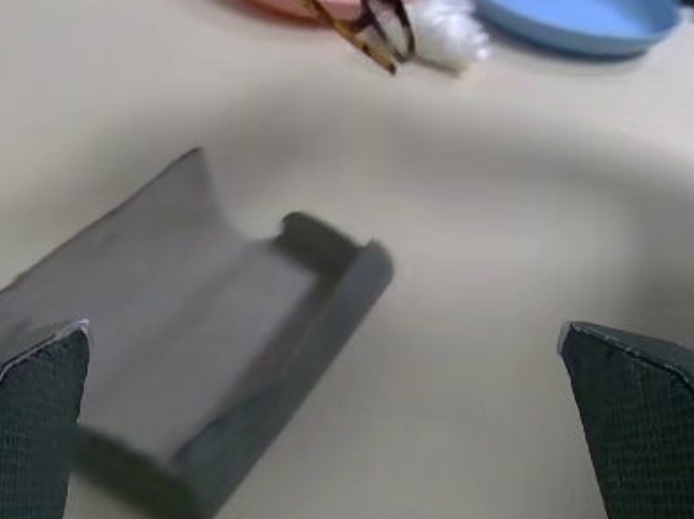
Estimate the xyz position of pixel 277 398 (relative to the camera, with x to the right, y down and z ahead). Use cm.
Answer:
(-2.5, 4.9, 24.6)

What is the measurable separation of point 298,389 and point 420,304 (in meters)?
0.090

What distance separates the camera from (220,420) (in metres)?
0.223

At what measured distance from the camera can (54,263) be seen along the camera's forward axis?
0.296 m

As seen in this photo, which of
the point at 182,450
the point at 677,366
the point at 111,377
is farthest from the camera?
the point at 111,377

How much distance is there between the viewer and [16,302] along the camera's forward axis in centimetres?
27.5

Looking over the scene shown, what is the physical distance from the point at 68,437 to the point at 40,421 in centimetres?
1.1

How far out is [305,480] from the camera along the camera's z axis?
25.1cm

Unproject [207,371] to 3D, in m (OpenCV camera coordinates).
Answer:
(-0.056, 0.045, 0.278)

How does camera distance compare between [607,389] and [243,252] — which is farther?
[243,252]

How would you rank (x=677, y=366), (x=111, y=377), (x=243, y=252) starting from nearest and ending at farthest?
(x=677, y=366)
(x=111, y=377)
(x=243, y=252)

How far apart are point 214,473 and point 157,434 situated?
0.044 metres

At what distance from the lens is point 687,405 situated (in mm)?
77

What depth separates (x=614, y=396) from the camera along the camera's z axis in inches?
3.62

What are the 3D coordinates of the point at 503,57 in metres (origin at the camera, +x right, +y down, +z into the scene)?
(0.120, -0.156, 0.566)

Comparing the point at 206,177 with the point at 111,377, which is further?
the point at 206,177

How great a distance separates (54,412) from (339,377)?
21.3cm

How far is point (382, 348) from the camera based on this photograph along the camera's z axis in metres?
0.308

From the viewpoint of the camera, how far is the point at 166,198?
1.114ft

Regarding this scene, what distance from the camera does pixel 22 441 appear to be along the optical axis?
72mm

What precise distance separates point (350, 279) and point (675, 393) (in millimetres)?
217
